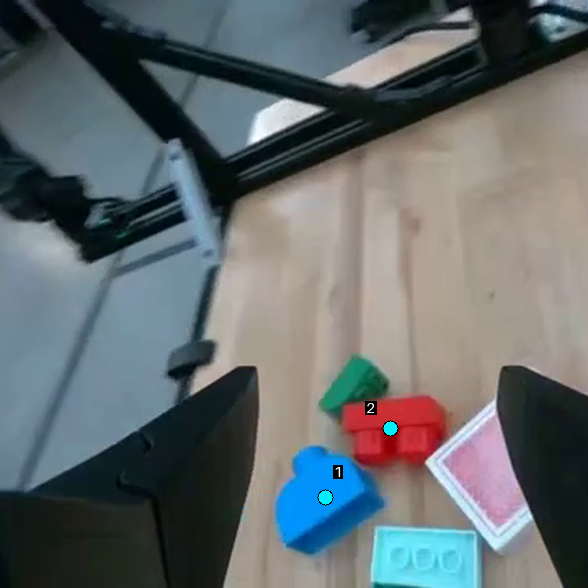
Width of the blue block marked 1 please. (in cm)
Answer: 7
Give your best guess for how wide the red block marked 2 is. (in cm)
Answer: 4
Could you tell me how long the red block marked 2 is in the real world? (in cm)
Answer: 7
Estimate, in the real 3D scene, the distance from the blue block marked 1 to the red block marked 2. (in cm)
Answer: 6
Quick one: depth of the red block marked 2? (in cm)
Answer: 34
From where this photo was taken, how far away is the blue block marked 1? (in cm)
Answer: 33
